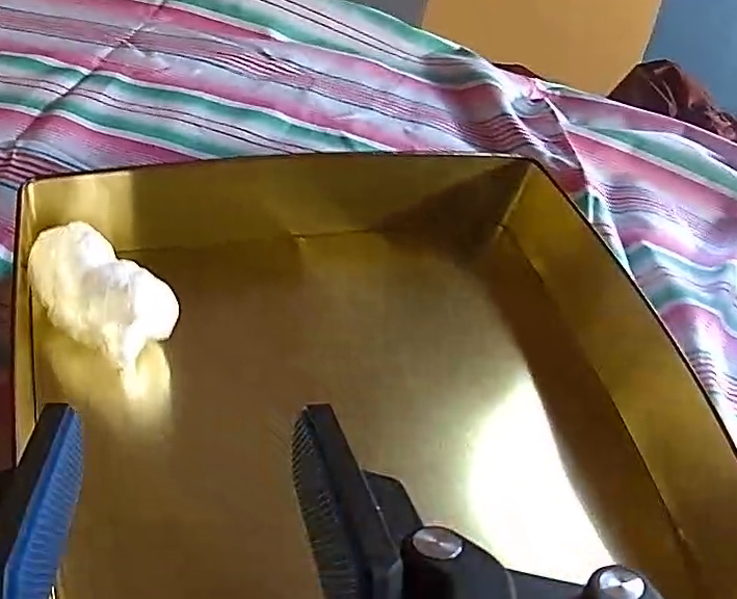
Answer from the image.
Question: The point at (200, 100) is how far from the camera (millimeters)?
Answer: 398

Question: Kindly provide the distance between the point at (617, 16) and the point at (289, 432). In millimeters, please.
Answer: 956

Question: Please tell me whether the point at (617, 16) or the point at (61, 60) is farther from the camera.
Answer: point at (617, 16)

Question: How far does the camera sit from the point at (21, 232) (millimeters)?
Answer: 222

